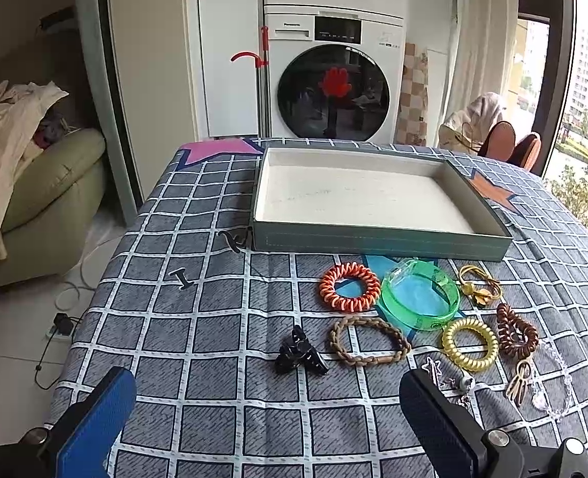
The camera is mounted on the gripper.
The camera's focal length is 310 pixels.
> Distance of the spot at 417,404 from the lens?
Roughly 8.9 centimeters.
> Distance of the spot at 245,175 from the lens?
Roughly 44.8 centimeters.
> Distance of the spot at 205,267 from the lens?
Roughly 29.2 centimeters.
